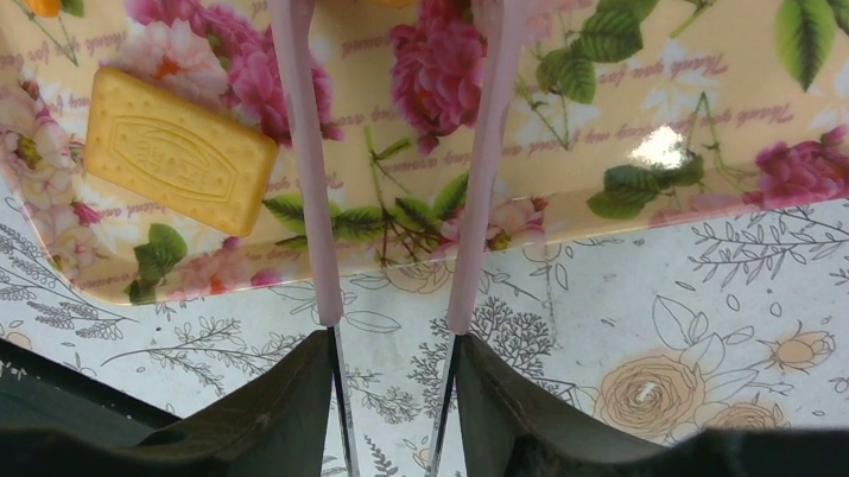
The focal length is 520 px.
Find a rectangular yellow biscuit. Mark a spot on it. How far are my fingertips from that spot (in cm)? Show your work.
Where the fingertips would meet: pixel (393, 343), depth ≈ 14.9 cm
Rectangular yellow biscuit: pixel (179, 150), depth ≈ 15.6 cm
Ahead = object depth − fingertip depth = 15.6 − 14.9 = 0.7 cm
Right of the fingertips ≈ -6.5 cm
Down from the fingertips ≈ -5.8 cm
Total distance = √(ahead² + right² + down²) = √(0.7² + (-6.5)² + (-5.8)²) = 8.7 cm
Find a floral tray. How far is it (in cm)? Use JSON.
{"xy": [625, 61], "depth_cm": 14.5}
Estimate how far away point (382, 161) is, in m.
0.162
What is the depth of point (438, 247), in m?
0.162
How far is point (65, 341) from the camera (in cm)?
20.6
